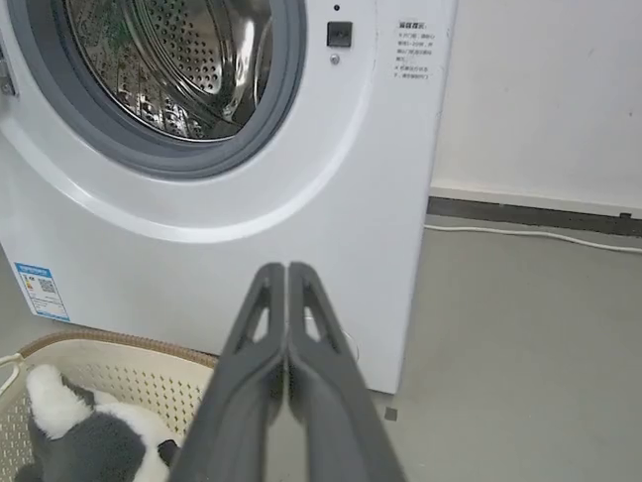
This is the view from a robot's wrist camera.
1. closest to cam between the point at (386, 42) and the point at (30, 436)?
The point at (386, 42)
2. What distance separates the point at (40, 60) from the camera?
0.533 m
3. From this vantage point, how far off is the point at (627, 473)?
0.616 m
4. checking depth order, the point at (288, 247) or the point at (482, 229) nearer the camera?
The point at (288, 247)
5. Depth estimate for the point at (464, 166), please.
1.041 m
